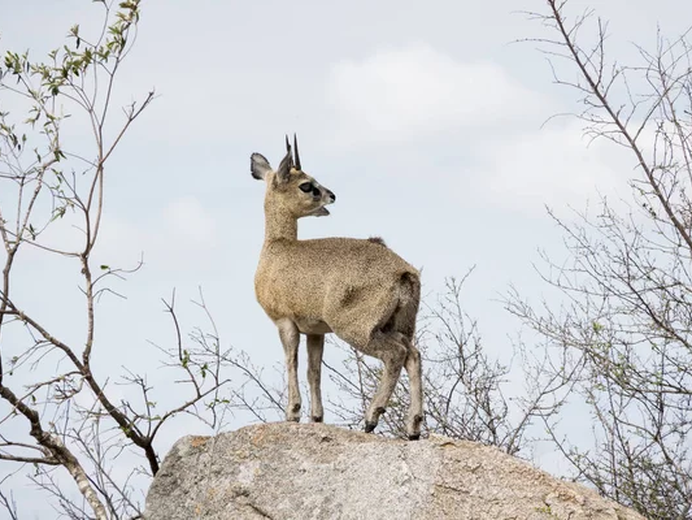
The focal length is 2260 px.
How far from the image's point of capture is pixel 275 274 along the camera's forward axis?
65.4ft

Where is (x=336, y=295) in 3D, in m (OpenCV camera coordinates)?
(-0.08, 0.30, 19.00)

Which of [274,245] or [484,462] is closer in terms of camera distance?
[484,462]

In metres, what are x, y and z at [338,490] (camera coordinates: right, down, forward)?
(-0.06, 1.66, 16.27)

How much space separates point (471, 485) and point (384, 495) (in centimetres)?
63

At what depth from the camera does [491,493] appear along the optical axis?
1549 cm

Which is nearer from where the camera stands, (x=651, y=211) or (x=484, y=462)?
(x=484, y=462)

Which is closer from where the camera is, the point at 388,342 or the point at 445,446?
the point at 445,446

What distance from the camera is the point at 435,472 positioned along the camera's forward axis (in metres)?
15.6

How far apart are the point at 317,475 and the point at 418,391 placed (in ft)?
6.89

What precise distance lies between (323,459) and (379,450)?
78 cm

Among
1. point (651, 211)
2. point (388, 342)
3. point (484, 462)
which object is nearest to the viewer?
point (484, 462)

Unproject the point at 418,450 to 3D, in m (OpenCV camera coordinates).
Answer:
(0.51, 1.34, 15.94)

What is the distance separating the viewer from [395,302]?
749 inches

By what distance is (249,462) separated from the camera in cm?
1739

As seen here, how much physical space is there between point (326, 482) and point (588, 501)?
202 cm

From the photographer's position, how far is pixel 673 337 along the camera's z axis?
2343 cm

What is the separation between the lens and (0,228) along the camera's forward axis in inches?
785

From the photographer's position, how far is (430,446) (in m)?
15.9

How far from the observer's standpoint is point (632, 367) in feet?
78.2

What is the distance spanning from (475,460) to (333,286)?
3728 mm

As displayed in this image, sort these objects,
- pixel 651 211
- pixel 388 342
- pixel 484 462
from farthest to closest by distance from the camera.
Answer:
pixel 651 211 > pixel 388 342 > pixel 484 462

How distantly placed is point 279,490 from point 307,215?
4.56 metres
